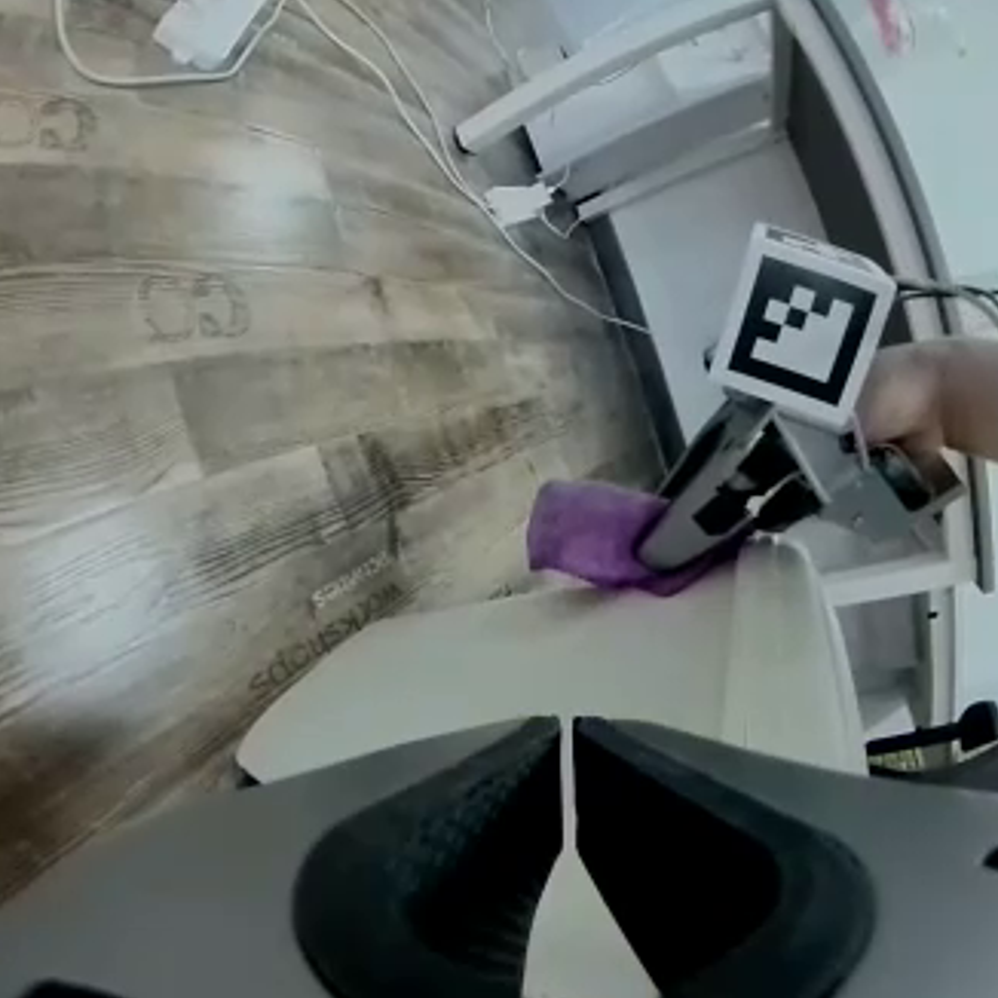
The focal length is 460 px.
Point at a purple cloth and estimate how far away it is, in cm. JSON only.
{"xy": [583, 531], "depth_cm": 28.6}
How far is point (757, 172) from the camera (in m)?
1.232
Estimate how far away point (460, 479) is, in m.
0.621
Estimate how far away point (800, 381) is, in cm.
18.0
